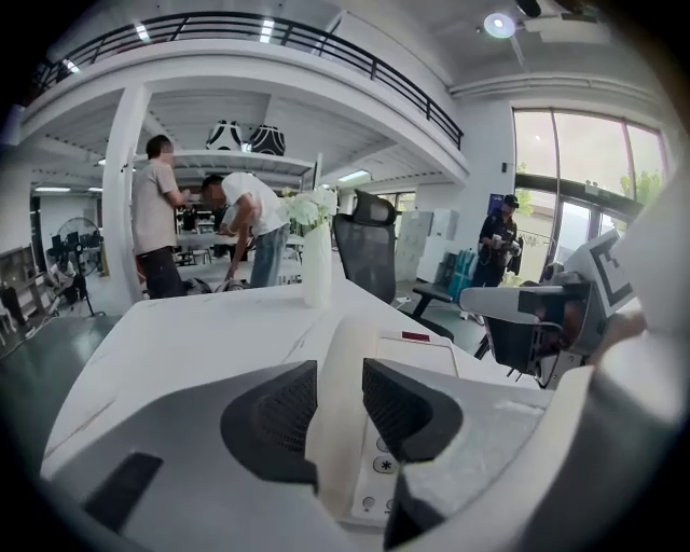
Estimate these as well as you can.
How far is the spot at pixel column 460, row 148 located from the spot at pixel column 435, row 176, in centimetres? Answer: 84.5
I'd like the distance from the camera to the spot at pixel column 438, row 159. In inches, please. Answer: 81.5
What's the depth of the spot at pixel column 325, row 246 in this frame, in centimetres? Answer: 34.6
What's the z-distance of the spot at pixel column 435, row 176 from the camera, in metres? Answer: 3.060
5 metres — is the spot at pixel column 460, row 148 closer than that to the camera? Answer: yes
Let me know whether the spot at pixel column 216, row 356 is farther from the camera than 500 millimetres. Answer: no
